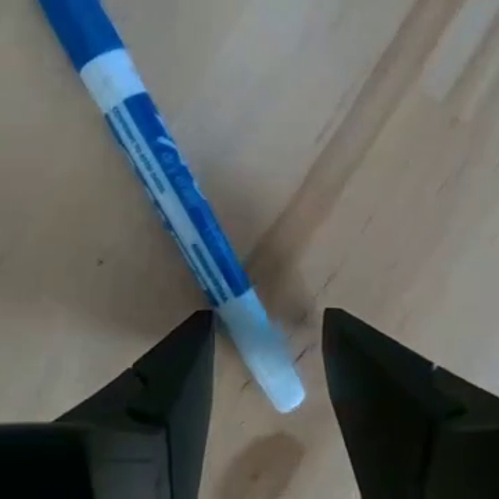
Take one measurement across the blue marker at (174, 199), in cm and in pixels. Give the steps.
Physical size ~ 1.0 cm
Endpoints: (156, 210), (198, 186)
Size in the image = sqrt((198 - 156)**2 + (210 - 186)**2) = 48 px
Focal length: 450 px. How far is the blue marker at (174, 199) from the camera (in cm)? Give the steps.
Depth = focal length * physical size / size in the image = 450 * 1.0 / 48 = 9.4 cm
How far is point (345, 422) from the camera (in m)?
0.089
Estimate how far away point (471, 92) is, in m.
0.108
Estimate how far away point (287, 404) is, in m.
0.103
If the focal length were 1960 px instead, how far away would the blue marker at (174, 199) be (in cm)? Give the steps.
Depth = focal length * physical size / size in the image = 1960 * 1.0 / 48 = 40.8 cm
